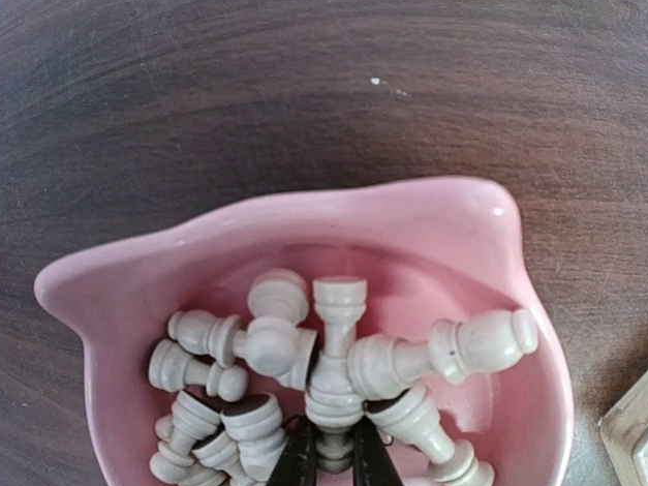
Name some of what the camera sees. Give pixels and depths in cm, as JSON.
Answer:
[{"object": "pink cat-eared ceramic bowl", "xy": [303, 215], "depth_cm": 6.6}]

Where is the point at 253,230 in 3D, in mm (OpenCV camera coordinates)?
(-15, -3, 71)

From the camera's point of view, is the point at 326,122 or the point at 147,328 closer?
the point at 147,328

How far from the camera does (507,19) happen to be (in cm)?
10.2

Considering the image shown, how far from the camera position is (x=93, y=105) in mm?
120

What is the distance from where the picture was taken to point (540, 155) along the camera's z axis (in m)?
0.100

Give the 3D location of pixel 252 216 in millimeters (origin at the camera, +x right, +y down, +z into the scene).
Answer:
(-14, -5, 67)

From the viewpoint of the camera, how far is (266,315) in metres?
0.090

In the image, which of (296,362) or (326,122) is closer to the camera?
(296,362)

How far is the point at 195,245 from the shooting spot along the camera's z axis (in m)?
0.070

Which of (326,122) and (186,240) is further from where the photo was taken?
(326,122)

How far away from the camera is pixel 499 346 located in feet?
0.203

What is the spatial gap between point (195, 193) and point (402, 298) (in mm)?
75

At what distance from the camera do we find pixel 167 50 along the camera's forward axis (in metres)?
0.117

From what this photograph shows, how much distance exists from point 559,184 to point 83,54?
0.209 meters

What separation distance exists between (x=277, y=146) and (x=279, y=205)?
0.163ft

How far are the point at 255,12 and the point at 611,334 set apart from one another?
0.591 ft

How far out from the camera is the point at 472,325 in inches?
2.61
